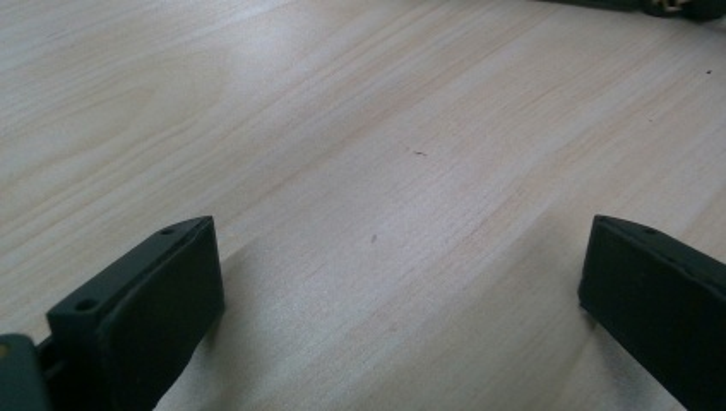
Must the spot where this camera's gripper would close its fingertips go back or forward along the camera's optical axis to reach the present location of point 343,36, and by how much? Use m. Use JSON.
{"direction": "forward", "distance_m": 0.029}

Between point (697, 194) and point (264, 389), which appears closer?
point (264, 389)

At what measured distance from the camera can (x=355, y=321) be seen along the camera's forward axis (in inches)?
3.79

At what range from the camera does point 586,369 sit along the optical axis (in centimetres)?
9.1

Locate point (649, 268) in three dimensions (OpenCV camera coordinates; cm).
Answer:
(5.1, 1.1, 6.6)

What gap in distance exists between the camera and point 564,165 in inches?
4.60

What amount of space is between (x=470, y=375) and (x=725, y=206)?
94 mm

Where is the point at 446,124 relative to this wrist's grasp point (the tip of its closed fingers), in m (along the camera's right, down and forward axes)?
(0.018, -0.035, 0.010)

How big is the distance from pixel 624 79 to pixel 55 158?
7.70 inches

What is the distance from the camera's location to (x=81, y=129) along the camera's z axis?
123mm

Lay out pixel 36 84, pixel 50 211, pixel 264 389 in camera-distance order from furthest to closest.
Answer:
pixel 36 84 > pixel 50 211 > pixel 264 389

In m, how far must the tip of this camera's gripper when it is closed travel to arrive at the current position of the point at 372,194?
0.013

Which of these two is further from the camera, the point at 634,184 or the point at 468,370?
the point at 634,184

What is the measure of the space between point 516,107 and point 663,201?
0.173 feet

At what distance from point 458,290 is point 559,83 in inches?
3.40

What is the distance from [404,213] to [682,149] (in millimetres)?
94

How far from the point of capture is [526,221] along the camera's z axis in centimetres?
10.8

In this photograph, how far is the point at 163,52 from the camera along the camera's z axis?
0.456 ft

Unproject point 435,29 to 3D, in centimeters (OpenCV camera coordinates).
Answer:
(2.8, -6.8, 14.4)

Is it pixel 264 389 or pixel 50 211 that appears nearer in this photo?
pixel 264 389

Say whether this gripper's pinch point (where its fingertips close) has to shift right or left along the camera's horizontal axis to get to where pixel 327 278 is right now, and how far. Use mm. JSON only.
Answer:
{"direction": "left", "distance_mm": 19}

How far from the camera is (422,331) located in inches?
3.74

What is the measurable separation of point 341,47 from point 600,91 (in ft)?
0.310

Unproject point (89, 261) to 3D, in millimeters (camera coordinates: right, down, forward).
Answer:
(-77, 16, 103)

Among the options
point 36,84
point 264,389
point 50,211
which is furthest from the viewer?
point 36,84

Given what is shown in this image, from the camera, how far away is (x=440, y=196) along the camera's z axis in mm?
112

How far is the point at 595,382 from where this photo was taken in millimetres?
89
